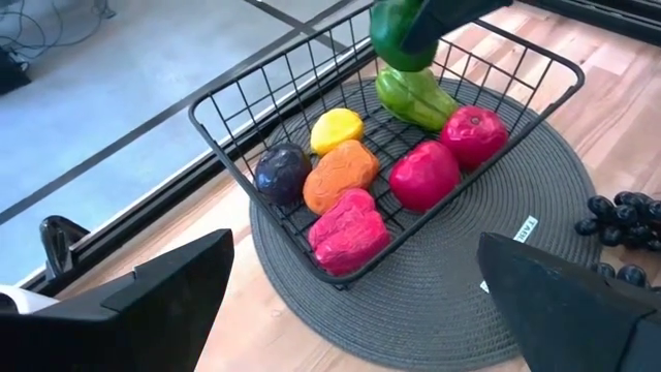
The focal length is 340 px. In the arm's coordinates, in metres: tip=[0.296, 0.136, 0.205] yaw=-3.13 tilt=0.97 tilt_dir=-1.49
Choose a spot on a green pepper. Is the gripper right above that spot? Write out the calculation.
Green pepper: pixel (414, 98)
Where the gripper would land: (370, 357)
Gap right in the image ≈ 0.067 m
Gap up in the image ≈ 0.252 m
Image right, in the arm's axes = (cos(yaw), sin(yaw)) = (cos(-3.13), sin(-3.13)) = (-1.000, -0.012)
Image up, in the arm's axes = (-sin(yaw), cos(yaw)) = (0.012, -1.000)
Move = gap right × image right + gap up × image up = 0.067 × (-1.000, -0.012) + 0.252 × (0.012, -1.000) = (-0.064, -0.253) m
Target = tip + move = (0.296, 0.136) + (-0.064, -0.253) = (0.232, -0.117) m
Distance to move = √((-0.064)² + (-0.253)²) = 0.261 m
Lined up (within 0.02 m)? 0.261 ≥ 0.02, so no
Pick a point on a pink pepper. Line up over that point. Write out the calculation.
Pink pepper: pixel (349, 229)
Where the gripper would land: (370, 357)
Gap right in the image ≈ -0.011 m
Gap up in the image ≈ 0.093 m
Image right, in the arm's axes = (cos(yaw), sin(yaw)) = (cos(-3.13), sin(-3.13)) = (-1.000, -0.012)
Image up, in the arm's axes = (-sin(yaw), cos(yaw)) = (0.012, -1.000)
Move = gap right × image right + gap up × image up = -0.011 × (-1.000, -0.012) + 0.093 × (0.012, -1.000) = (0.012, -0.093) m
Target = tip + move = (0.296, 0.136) + (0.012, -0.093) = (0.308, 0.043) m
Distance to move = √(0.012² + (-0.093)²) = 0.094 m
Already lined up (within 0.02 m)? 0.094 ≥ 0.02, so no
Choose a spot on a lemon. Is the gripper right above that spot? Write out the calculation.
Lemon: pixel (338, 130)
Where the gripper would land: (370, 357)
Gap right in the image ≈ -0.020 m
Gap up in the image ≈ 0.220 m
Image right, in the arm's axes = (cos(yaw), sin(yaw)) = (cos(-3.13), sin(-3.13)) = (-1.000, -0.012)
Image up, in the arm's axes = (-sin(yaw), cos(yaw)) = (0.012, -1.000)
Move = gap right × image right + gap up × image up = -0.020 × (-1.000, -0.012) + 0.220 × (0.012, -1.000) = (0.023, -0.220) m
Target = tip + move = (0.296, 0.136) + (0.023, -0.220) = (0.319, -0.084) m
Distance to move = √(0.023² + (-0.220)²) = 0.221 m
Lined up (within 0.02 m)? 0.221 ≥ 0.02, so no
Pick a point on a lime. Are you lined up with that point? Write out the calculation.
Lime: pixel (401, 30)
Where the gripper would land: (370, 357)
Gap right in the image ≈ 0.037 m
Gap up in the image ≈ 0.192 m
Image right, in the arm's axes = (cos(yaw), sin(yaw)) = (cos(-3.13), sin(-3.13)) = (-1.000, -0.012)
Image up, in the arm's axes = (-sin(yaw), cos(yaw)) = (0.012, -1.000)
Move = gap right × image right + gap up × image up = 0.037 × (-1.000, -0.012) + 0.192 × (0.012, -1.000) = (-0.035, -0.192) m
Target = tip + move = (0.296, 0.136) + (-0.035, -0.192) = (0.261, -0.056) m
Distance to move = √((-0.035)² + (-0.192)²) = 0.195 m
Lined up (within 0.02 m)? 0.195 ≥ 0.02, so no
